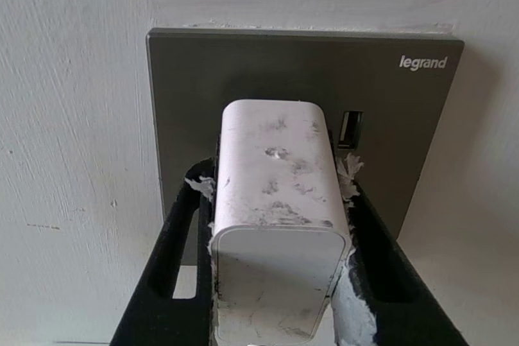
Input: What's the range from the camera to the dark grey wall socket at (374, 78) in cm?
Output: Depth: 11.7 centimeters.
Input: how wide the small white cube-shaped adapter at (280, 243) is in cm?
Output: Around 2.8 centimeters across.
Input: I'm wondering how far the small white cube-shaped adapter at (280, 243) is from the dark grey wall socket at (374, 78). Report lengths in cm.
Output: Somewhere around 6.0 centimeters.
